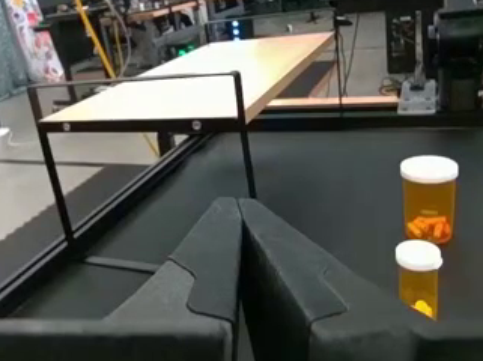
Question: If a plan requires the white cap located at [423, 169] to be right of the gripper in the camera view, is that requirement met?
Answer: Yes

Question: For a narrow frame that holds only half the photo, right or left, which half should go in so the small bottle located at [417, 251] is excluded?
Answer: Left

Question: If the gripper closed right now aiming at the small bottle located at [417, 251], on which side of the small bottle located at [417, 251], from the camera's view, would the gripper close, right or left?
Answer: Left

